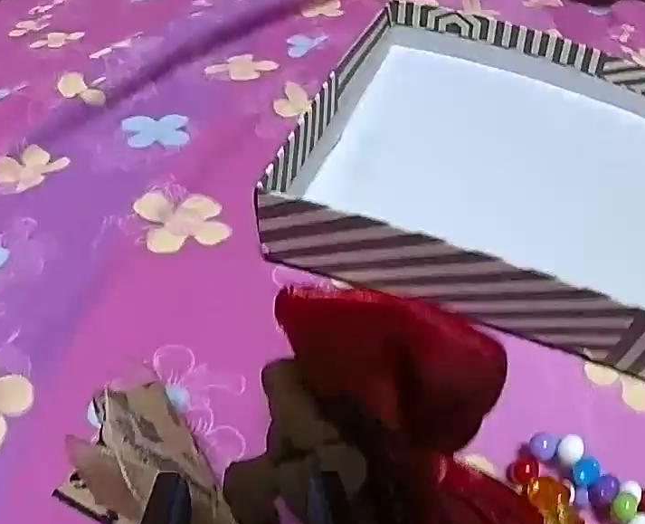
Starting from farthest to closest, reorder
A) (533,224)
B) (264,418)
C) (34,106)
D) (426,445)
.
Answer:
1. (34,106)
2. (533,224)
3. (264,418)
4. (426,445)

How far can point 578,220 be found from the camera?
0.834ft

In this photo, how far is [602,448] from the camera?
177 millimetres

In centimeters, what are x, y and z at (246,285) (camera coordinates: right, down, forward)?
(-3.1, 0.9, 22.3)

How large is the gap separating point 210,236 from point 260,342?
2.40 inches

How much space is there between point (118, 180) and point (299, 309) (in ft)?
0.65

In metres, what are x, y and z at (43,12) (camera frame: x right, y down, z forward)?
(-0.258, -0.255, 0.456)

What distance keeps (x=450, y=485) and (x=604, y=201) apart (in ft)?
0.67

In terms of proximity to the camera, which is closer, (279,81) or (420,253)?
(420,253)

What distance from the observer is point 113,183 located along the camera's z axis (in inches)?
10.52

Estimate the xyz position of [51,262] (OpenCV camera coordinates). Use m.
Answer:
(-0.121, -0.003, 0.229)

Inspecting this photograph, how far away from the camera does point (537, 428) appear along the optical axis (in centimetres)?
18.2

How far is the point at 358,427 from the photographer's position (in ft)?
0.41

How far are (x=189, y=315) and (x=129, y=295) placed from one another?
28 millimetres

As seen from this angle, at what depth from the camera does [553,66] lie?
13.17 inches

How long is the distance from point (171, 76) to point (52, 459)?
25.6 cm

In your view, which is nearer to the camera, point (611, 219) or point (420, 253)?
point (420, 253)

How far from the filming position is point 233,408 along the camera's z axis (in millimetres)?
185

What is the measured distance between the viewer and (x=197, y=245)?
9.32 inches

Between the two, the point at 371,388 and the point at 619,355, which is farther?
the point at 619,355

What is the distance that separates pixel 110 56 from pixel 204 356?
236 millimetres

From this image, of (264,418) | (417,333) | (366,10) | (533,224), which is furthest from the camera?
(366,10)

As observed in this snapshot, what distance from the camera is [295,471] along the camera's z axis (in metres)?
0.14
